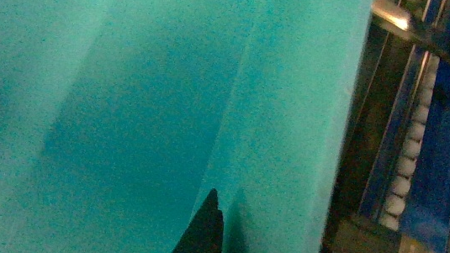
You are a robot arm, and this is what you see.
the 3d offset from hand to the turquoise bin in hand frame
Left by 4.8 centimetres, then up by 1.0 centimetres, then forward by 8.7 centimetres
